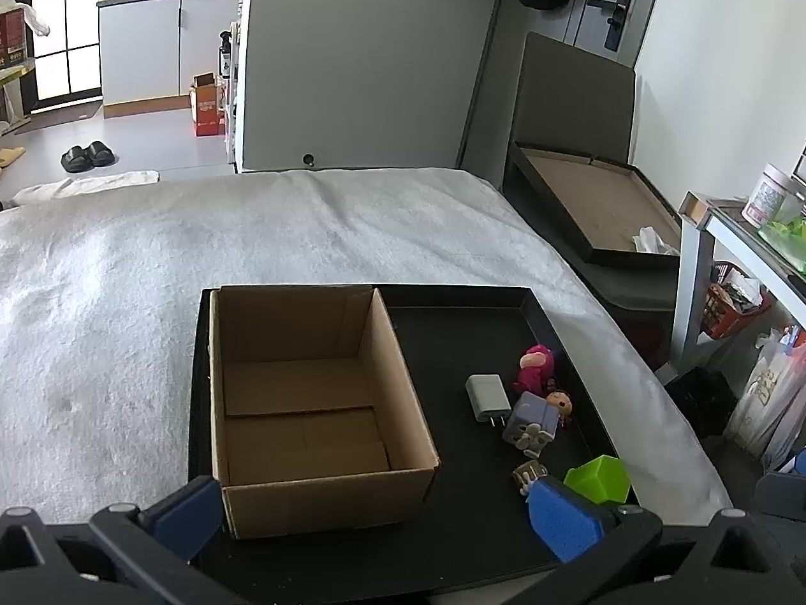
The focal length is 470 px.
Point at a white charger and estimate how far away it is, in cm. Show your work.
Position in the image: (487, 396)
Edge pixels: (480, 374), (495, 420)
Span in the image = √((495 − 480)² + (420 − 374)²) = 48 px
True span ≈ 4.8 cm
Depth = focal length × true span ÷ span in the image = 470 × 4.8 ÷ 48 = 47.0 cm
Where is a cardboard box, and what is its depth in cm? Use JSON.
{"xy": [314, 408], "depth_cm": 41.5}
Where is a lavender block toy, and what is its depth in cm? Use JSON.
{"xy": [534, 424], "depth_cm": 40.7}
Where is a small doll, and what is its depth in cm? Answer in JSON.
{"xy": [560, 403], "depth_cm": 44.7}
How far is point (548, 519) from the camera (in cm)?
11.6
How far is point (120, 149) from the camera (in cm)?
179.0
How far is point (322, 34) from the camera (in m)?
1.27
